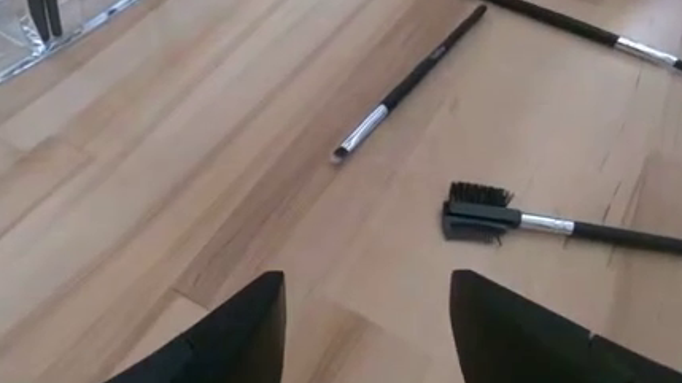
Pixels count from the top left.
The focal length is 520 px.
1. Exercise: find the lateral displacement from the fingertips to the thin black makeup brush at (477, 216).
Should be 4.9cm right.
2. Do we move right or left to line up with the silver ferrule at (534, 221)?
Right, that's it.
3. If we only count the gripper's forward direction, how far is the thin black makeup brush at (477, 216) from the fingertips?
It's 9.2cm.
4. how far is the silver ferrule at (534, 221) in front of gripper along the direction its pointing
It's 9.2cm.
